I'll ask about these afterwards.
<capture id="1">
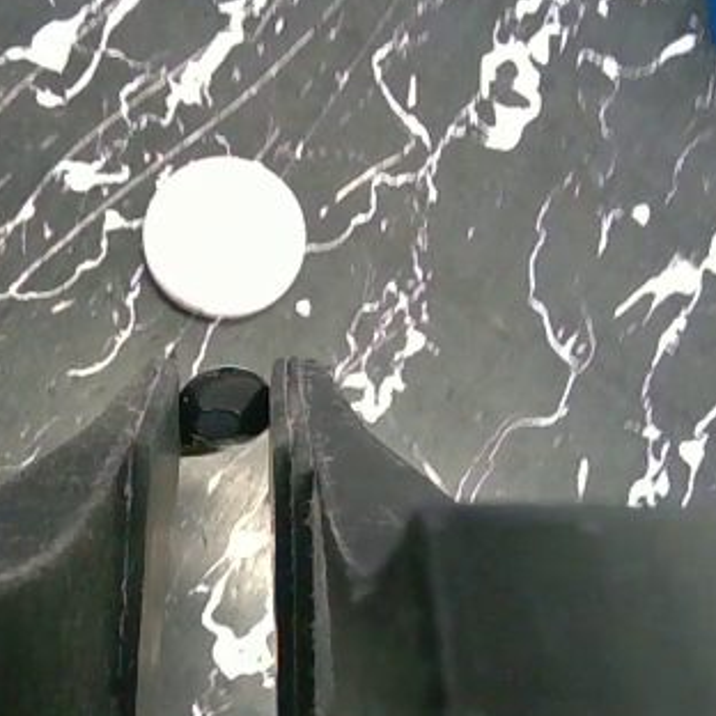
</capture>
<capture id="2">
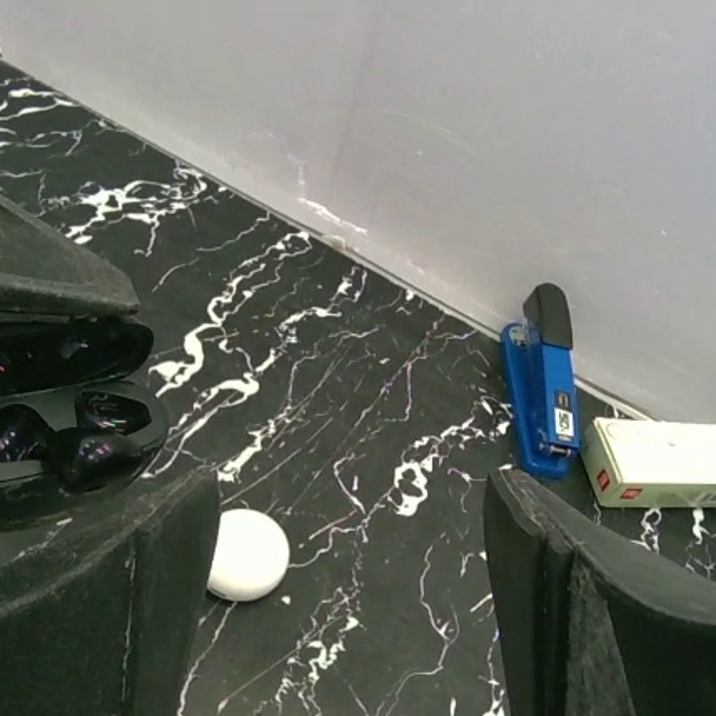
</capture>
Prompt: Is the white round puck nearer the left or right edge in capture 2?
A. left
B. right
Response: A. left

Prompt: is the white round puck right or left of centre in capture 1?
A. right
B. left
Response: B. left

